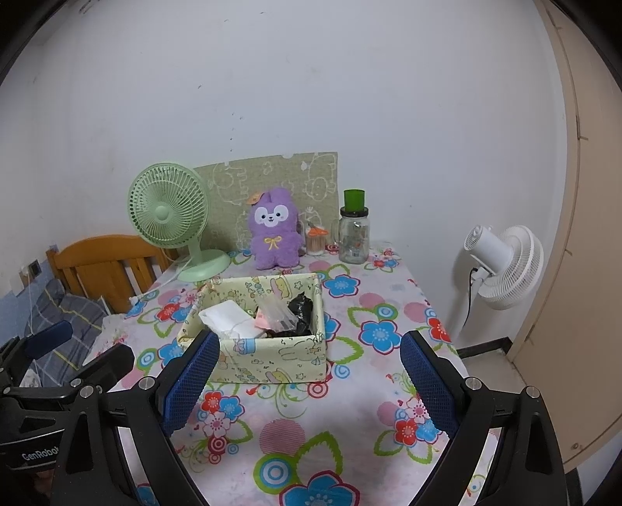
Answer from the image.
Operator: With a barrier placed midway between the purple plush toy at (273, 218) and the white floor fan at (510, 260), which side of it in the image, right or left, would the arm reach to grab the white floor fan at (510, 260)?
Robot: right
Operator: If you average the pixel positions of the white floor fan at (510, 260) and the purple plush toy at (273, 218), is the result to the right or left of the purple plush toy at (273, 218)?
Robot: right
